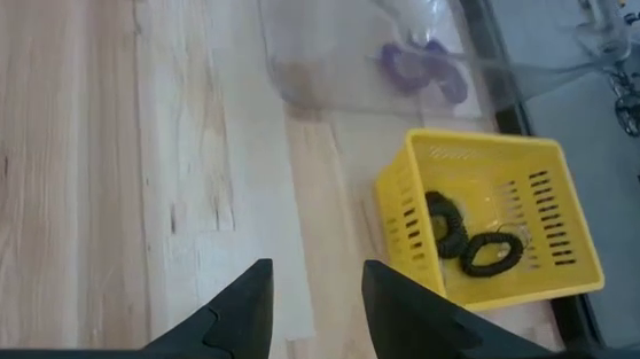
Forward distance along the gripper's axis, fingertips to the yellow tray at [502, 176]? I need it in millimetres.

207 millimetres

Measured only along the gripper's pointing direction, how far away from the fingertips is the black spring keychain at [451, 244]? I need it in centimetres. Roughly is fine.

15 centimetres

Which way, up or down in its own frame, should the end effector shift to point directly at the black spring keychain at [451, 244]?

down

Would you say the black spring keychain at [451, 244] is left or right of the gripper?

right

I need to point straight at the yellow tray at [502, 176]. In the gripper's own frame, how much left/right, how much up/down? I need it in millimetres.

right: 173 millimetres; down: 28 millimetres

